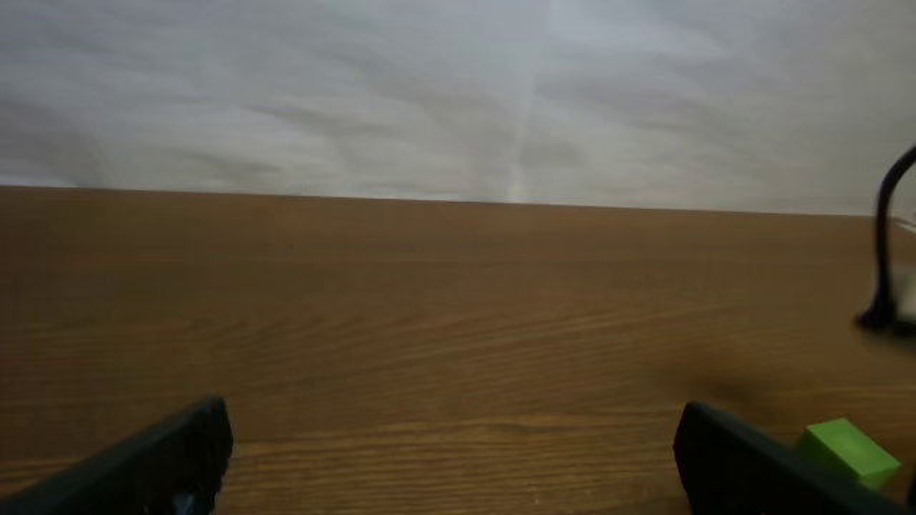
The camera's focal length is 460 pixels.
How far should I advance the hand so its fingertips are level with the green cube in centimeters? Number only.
9.3
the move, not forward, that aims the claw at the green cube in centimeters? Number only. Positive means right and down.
18.3, 10.4
